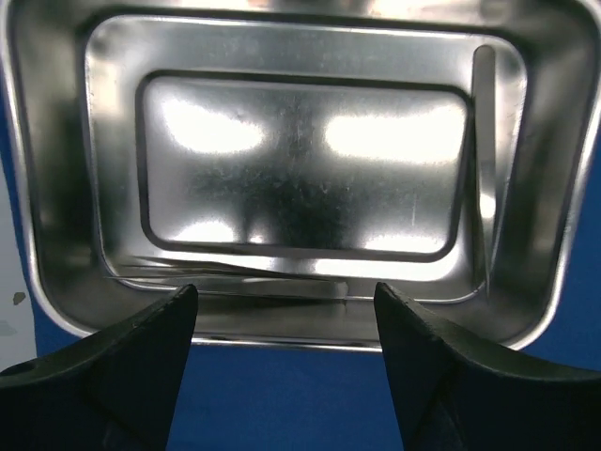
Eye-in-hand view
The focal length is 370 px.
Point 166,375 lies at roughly 11.3 centimetres from the camera.
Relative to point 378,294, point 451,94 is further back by 4.1 centimetres.
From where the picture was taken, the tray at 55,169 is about 17.2 centimetres away.
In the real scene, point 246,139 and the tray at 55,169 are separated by 9.2 centimetres, point to point.
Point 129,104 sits 18.4 centimetres from the camera.
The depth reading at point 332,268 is 20.4 centimetres.
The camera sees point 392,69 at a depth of 18.0 centimetres.
